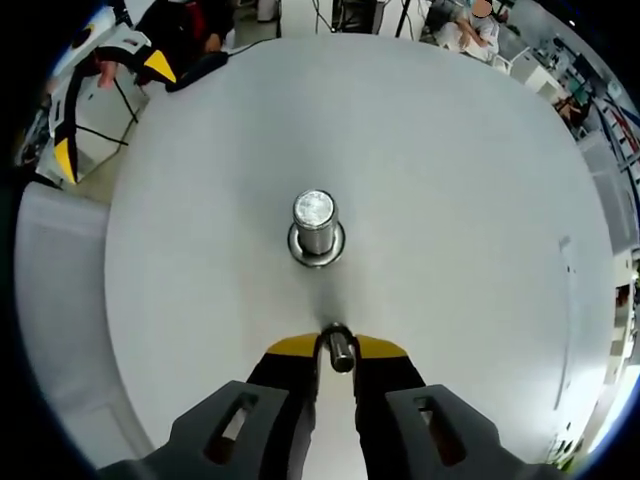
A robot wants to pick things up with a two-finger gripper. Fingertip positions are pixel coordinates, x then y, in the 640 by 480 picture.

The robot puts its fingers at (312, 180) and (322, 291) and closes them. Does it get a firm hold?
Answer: Yes

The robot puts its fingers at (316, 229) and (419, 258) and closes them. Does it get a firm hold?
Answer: No

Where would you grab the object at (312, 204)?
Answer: [[280, 234], [354, 234]]

